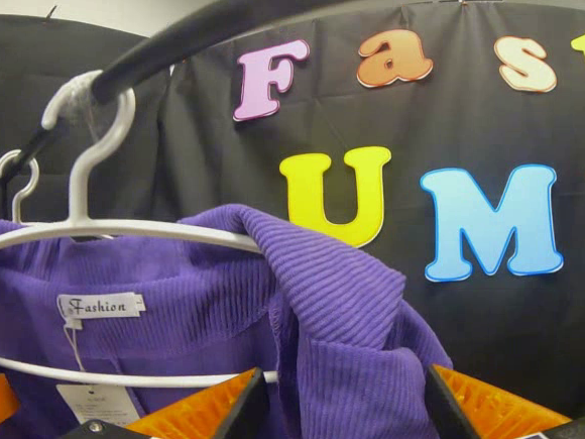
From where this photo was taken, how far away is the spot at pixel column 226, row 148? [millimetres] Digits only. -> 993
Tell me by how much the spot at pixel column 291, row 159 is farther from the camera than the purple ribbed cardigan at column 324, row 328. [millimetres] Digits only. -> 798
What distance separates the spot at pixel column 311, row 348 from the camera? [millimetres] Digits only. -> 116
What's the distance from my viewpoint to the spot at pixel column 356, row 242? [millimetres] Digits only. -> 824
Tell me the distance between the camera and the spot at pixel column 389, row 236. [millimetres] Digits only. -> 785
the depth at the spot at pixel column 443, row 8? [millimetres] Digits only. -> 742
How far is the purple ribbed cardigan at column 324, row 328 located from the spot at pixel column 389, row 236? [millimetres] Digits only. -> 708
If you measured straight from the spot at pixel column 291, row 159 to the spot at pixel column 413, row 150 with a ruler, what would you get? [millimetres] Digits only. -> 341
